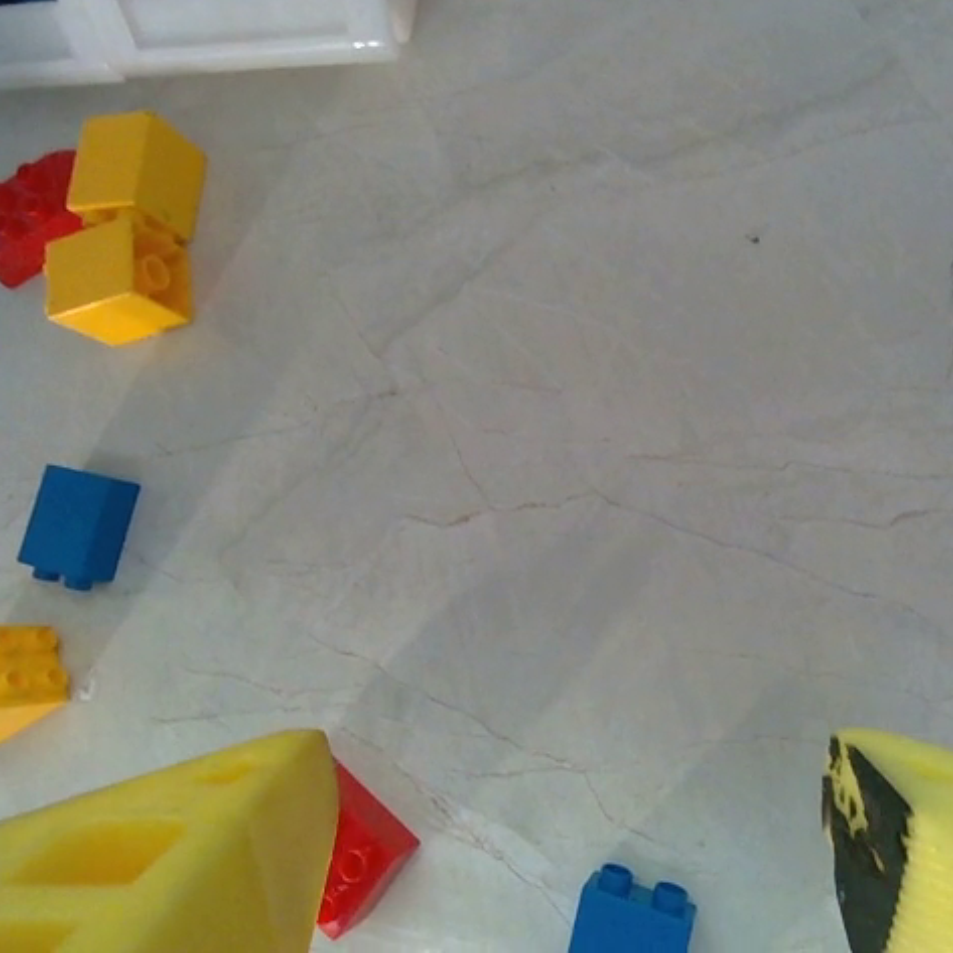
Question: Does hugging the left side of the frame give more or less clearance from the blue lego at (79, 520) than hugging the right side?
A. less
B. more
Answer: A.

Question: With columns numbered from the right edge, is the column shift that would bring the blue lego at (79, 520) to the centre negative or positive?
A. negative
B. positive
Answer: A.

